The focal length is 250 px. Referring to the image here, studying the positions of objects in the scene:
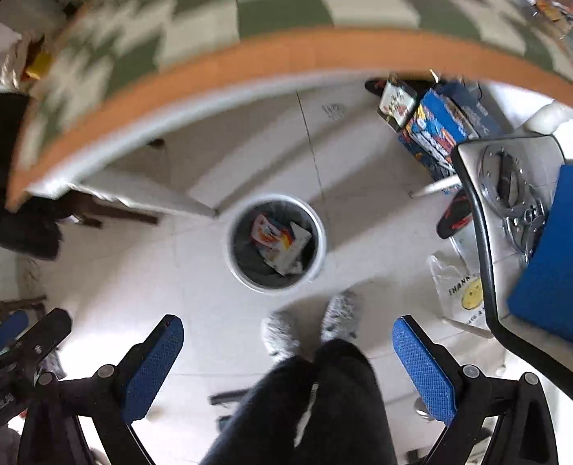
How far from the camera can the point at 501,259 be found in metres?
0.364

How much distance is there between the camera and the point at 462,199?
75.7 cm

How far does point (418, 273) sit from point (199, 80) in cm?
86.2

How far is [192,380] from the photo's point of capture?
0.874m

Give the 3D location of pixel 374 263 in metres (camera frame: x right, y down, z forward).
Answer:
(0.298, 0.105, 0.816)

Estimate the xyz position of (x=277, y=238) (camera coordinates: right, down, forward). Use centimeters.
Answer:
(-2.7, 1.8, 73.6)

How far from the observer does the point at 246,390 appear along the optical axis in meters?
0.837

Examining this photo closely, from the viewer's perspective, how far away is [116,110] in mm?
165

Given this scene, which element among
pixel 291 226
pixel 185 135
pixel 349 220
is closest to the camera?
pixel 291 226

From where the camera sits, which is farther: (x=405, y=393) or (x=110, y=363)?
(x=110, y=363)

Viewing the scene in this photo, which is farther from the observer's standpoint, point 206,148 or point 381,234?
point 206,148

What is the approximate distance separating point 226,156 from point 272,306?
0.592 m

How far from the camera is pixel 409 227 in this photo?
0.806 meters

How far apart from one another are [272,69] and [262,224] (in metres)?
0.582

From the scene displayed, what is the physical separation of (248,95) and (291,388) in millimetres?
620

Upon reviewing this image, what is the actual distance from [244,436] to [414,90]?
3.013 ft

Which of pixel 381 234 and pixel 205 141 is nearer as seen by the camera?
pixel 381 234

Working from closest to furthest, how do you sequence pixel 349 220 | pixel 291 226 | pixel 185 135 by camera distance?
1. pixel 291 226
2. pixel 349 220
3. pixel 185 135

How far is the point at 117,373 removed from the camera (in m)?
0.063

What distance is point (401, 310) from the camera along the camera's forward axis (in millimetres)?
787

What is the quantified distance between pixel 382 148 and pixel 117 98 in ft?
2.829

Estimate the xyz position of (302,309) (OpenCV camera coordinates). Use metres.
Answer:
(0.056, 0.266, 0.837)

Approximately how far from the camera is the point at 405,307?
78.5 cm
